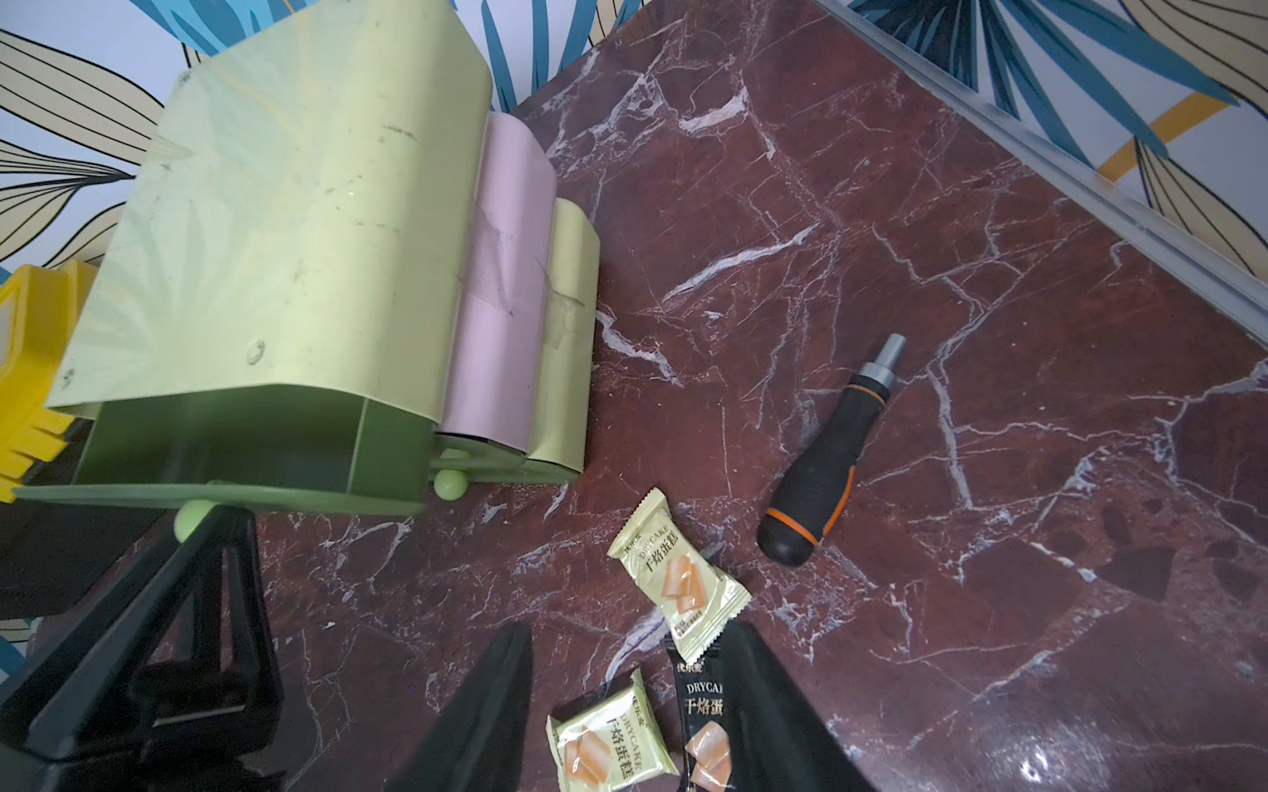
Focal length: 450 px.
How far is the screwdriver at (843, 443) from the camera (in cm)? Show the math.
Real size ≈ 15.2 cm
Opposite edges: (772, 559), (904, 345)
Apparent size = sqrt((904 - 772)^2 + (559 - 345)^2) = 251 px
Depth = focal length * real size / apparent size = 450 * 15.2 / 251 = 27.3 cm
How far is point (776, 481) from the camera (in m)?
0.298
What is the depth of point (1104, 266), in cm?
26.9
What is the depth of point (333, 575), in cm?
40.5
